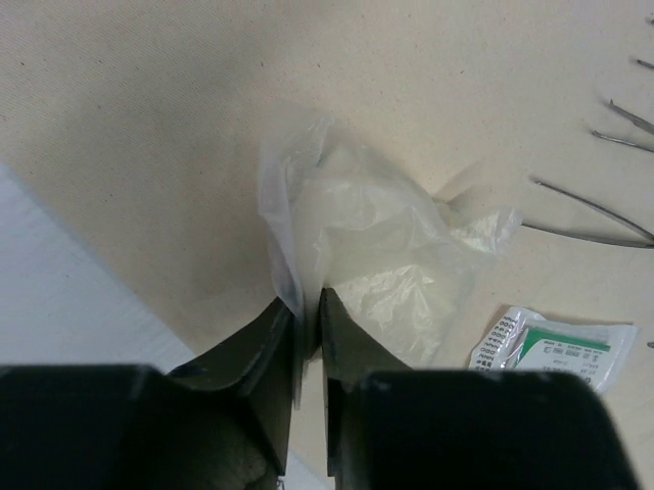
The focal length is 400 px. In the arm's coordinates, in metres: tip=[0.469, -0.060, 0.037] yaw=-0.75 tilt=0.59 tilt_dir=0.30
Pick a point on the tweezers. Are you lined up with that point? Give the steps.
Tweezers: at (648, 235)
Going straight down, the gripper lands at: (298, 274)
Offset right in the image ≈ 0.207 m
Offset up in the image ≈ -0.005 m (measured parallel to the ground, though from here the point appears above the landing spot)
Image right, in the arm's axes = (cos(yaw), sin(yaw)) = (cos(-0.75), sin(-0.75)) = (0.732, -0.682)
Image up, in the arm's axes = (-sin(yaw), cos(yaw)) = (0.682, 0.732)
Move = offset right × image right + offset up × image up = 0.207 × (0.732, -0.682) + (-0.005) × (0.682, 0.732) = (0.148, -0.145) m
Target = tip + move = (0.469, -0.060) + (0.148, -0.145) = (0.617, -0.205) m
Distance to move = √(0.148² + (-0.145)²) = 0.207 m
Lined up (within 0.02 m)? 0.207 ≥ 0.02, so no
